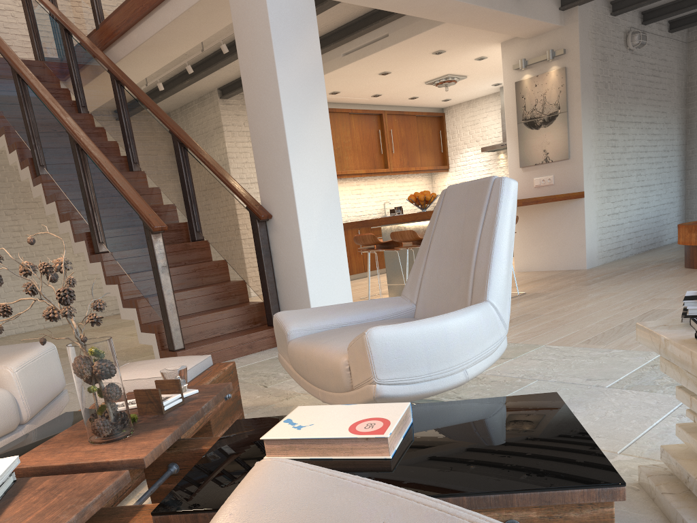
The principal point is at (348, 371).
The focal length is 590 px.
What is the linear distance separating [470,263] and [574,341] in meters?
1.53

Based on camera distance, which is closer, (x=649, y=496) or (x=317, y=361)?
(x=649, y=496)

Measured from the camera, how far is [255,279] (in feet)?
16.3

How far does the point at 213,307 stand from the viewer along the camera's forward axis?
4.99 metres

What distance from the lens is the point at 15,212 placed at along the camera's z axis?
8.34 metres

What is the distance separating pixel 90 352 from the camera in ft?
5.08

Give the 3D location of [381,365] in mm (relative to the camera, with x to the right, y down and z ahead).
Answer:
(111, -23, 1991)

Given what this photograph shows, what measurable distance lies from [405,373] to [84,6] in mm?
6845

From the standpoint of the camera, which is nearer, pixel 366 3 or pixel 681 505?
pixel 681 505

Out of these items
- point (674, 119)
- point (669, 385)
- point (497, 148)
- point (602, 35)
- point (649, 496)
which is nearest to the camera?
point (649, 496)

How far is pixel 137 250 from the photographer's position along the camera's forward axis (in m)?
4.42

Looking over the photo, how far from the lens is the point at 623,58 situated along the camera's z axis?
739 centimetres

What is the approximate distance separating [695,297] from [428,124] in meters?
10.5

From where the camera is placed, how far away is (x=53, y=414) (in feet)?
9.39

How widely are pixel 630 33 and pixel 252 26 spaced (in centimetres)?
542

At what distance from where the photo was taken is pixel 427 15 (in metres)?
5.73

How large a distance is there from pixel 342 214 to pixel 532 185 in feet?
12.5

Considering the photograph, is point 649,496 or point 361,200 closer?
point 649,496

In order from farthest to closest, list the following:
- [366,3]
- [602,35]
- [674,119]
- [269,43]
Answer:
[674,119]
[602,35]
[366,3]
[269,43]

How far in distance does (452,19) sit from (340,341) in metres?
5.07

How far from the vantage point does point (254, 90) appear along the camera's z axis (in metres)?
4.45

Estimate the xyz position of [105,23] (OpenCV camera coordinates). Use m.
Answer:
(-2.53, -3.62, 6.16)

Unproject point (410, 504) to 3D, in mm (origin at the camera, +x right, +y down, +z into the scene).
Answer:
(80, 170, 763)
